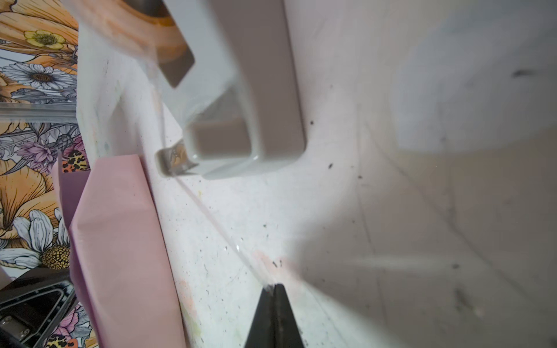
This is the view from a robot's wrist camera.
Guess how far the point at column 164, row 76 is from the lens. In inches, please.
3.1

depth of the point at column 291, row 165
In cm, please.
8.8

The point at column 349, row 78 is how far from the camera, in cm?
6.4

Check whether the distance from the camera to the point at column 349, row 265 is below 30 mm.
No.

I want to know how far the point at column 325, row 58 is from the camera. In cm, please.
6.8

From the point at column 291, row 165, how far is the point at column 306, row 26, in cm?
4.9

